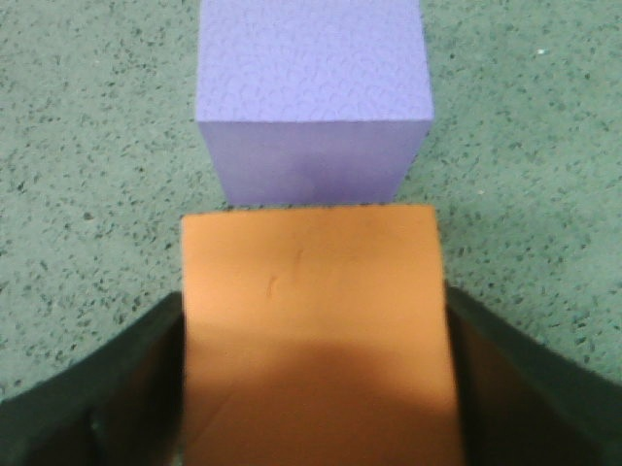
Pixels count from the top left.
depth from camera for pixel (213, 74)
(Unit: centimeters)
12cm.
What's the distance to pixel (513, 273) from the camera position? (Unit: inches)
7in.
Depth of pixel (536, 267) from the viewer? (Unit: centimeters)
17cm.
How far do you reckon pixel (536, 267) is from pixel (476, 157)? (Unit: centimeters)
4cm.
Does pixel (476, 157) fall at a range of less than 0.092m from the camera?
No.
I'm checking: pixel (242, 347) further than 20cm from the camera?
No.
